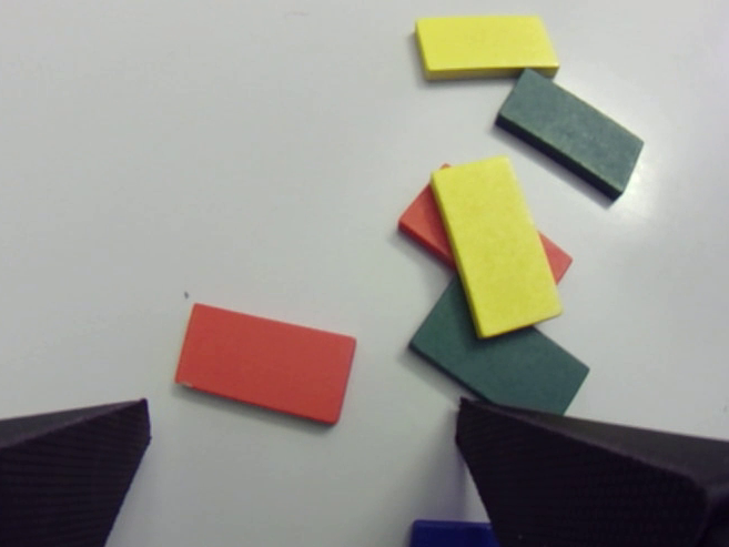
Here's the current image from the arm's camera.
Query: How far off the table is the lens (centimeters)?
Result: 12.3cm.
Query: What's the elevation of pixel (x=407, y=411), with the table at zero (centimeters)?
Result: 0.0cm.
